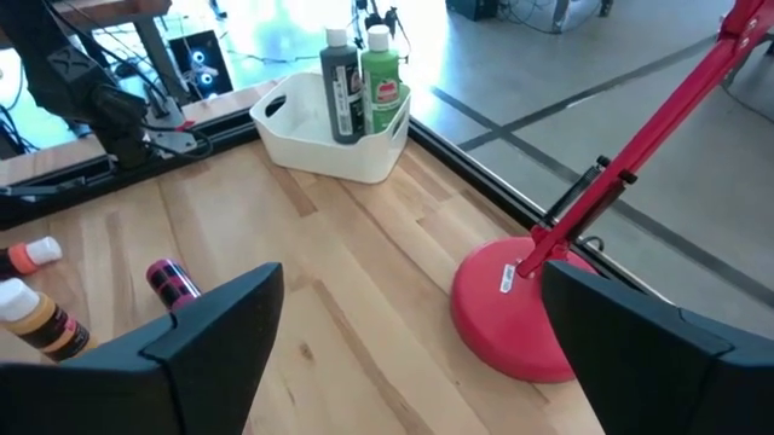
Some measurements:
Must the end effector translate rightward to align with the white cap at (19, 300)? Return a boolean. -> false
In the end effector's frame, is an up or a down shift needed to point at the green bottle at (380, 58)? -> up
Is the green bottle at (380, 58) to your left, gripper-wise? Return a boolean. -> true
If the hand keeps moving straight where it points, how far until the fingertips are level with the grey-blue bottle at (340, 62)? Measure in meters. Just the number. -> 0.440
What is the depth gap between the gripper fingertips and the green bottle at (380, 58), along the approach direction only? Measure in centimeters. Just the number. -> 42.3
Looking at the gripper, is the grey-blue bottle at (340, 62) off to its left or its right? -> left
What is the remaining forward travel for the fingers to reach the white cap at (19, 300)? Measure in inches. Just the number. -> 6.5
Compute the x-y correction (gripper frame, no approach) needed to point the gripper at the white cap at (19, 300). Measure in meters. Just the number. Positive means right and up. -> [-0.298, -0.116]
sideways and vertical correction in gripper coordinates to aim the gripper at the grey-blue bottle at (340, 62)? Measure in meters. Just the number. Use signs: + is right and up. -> [-0.068, 0.061]
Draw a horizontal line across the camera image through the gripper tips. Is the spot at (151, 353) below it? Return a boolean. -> true
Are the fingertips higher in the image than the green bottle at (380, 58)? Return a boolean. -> false
